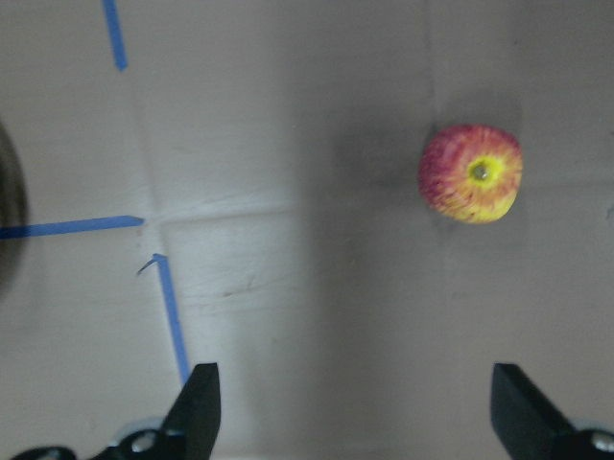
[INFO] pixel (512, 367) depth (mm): 140
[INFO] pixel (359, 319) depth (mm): 405
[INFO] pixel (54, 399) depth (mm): 437
